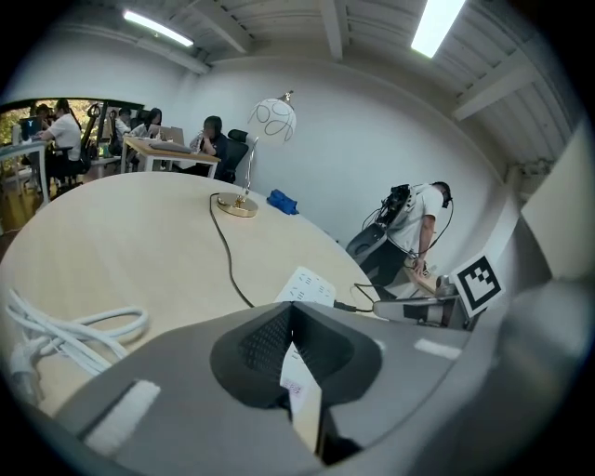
The point at x=313, y=183 is at a depth of 1.66 meters.
From the lens, the point at x=378, y=269 is about 1.20 meters away.
Looking at the point at x=342, y=204 and the point at x=291, y=133, the one further back is the point at x=342, y=204.
A straight line from the point at x=378, y=269 to the point at x=174, y=277 would be 1.45 meters long.
Relative to the camera, the point at x=174, y=277 sits at a depth of 0.16 meters.
Looking through the camera, the point at x=231, y=146 is about 1.58 meters away.
From where the picture was taken, the point at x=310, y=112 is about 1.38 meters away.
